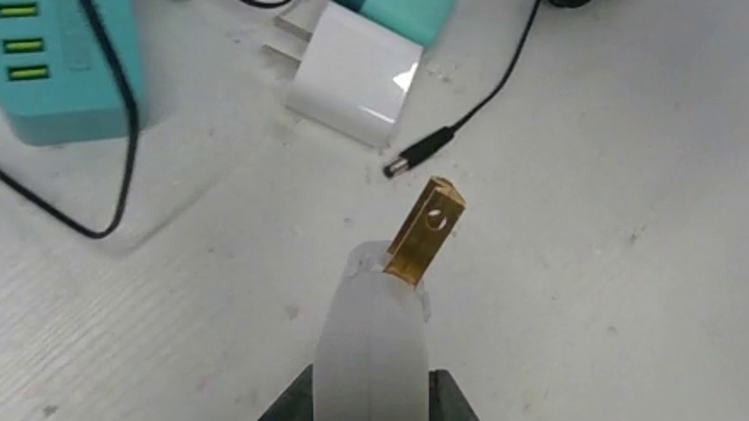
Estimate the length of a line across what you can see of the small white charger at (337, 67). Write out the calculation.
True size ≈ 4.3 cm
Edge pixels: (315, 118), (361, 17)
Size in pixels = √((361 − 315)² + (118 − 17)²) = 111 px
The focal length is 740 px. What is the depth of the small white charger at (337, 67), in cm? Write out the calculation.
Depth = focal length × true size / size in pixels = 740 × 4.3 / 111 = 28.7 cm
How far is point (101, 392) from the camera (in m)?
0.268
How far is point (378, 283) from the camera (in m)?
0.114
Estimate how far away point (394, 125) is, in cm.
28.8
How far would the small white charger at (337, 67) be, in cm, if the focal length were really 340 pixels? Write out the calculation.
Depth = focal length × true size / size in pixels = 340 × 4.3 / 111 = 13.2 cm
